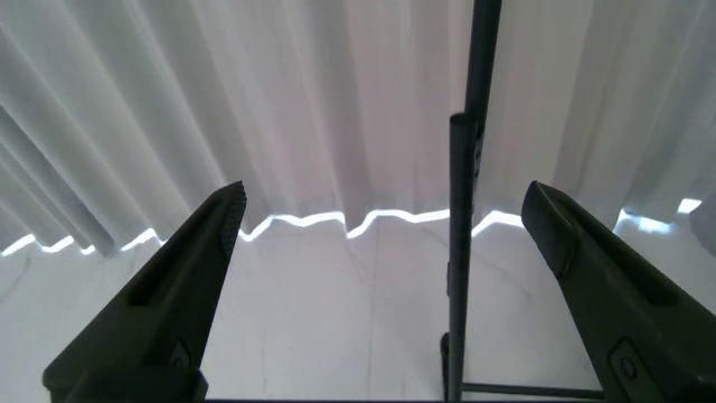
How far does point <49, 119> lie from the point of view of this shot (centimeters)? It's 103.1 cm away.
depth check: point <470, 132> beyond point <369, 90>? Return a boolean. false
Which sits in front relative to the camera, point <41, 344> or point <82, 244>? The nearer one is point <41, 344>.
Distance from point <336, 174> to point <49, 119> (centimeters)? Approximately 83.2 cm.
How far does point <26, 362> lie from the point of view of this shot (centimeters)? The camera is 102.4 cm from point <26, 362>.
Estimate the camera's range to point <336, 174>. (Unit: centimeters) Somewhere near 109.9 cm.
Point <369, 90> to point <41, 344>, how far (centimeters)? That's roughly 120.3 cm.
Can you measure point <470, 132> to point <26, 362> (centimeters)? Close to 134.5 cm.
